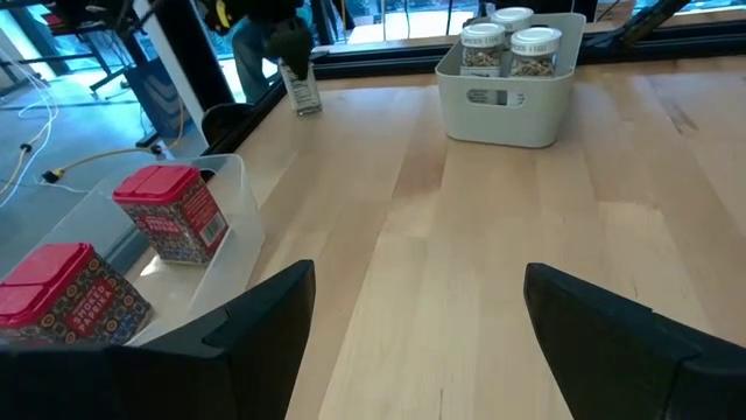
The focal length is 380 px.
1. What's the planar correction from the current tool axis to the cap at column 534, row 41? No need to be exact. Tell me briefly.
133 millimetres right and 87 millimetres up should do it.
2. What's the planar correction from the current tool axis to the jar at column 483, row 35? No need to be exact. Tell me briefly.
97 millimetres right and 96 millimetres up should do it.
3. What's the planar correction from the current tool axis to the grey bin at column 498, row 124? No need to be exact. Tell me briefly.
118 millimetres right and 9 millimetres up should do it.
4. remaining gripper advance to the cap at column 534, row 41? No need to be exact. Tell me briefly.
279 millimetres from the fingertips.
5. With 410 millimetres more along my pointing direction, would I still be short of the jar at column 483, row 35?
No.
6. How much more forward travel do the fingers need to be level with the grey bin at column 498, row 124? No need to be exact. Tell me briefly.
Close to 312 millimetres.
